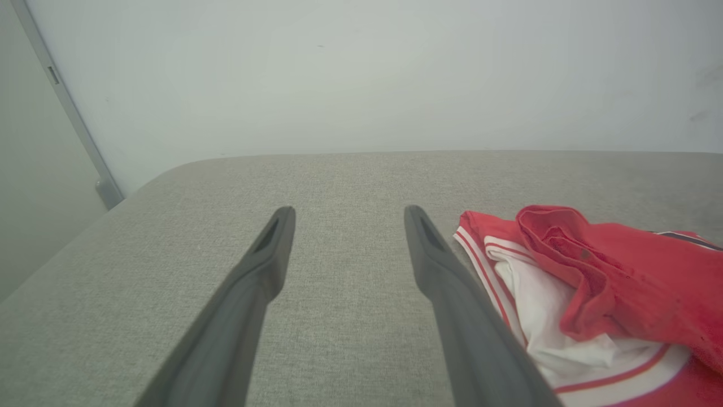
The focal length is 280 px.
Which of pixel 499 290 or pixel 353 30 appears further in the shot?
pixel 353 30

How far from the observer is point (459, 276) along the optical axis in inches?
2.89

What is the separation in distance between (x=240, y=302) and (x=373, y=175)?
0.337 meters

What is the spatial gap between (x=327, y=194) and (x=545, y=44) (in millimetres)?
529

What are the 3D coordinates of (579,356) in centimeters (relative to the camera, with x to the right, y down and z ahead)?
(11.7, 8.8, 14.4)

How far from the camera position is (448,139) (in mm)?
642

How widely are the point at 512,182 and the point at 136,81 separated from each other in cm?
78.4

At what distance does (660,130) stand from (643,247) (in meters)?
0.666

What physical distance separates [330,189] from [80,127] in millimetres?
743

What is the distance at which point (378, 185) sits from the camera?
37.0 cm

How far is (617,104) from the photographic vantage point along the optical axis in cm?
58.6

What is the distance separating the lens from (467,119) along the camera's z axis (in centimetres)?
61.5

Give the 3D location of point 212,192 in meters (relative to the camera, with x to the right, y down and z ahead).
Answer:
(-0.208, -0.002, 0.380)

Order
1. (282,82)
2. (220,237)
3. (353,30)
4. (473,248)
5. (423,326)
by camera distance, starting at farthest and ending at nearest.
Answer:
(282,82) > (353,30) > (220,237) > (473,248) > (423,326)

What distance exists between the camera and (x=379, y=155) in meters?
0.484

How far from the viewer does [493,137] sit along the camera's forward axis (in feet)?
2.081

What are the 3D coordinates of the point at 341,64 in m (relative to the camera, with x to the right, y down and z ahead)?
(-0.043, -0.266, 0.565)

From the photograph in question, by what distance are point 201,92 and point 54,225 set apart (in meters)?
0.468

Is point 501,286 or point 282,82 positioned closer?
point 501,286

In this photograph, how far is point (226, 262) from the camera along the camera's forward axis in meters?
0.261

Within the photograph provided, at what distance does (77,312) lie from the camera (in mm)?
225

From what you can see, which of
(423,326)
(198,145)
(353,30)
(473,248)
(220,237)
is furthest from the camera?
(198,145)
